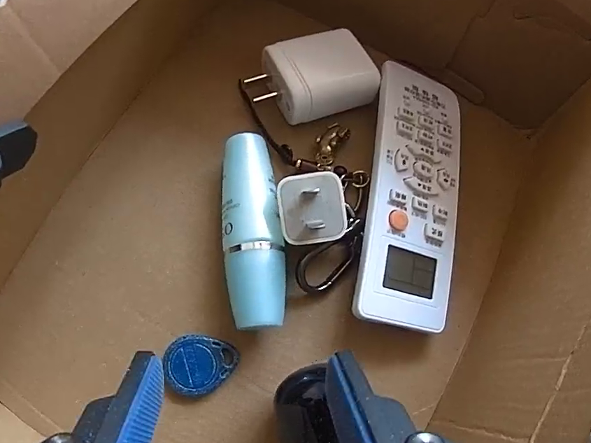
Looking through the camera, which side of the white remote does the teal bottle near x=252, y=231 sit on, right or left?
left
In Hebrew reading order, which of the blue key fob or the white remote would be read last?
the blue key fob
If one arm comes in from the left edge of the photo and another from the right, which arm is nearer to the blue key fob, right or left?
left
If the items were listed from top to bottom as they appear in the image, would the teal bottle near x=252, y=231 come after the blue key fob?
no
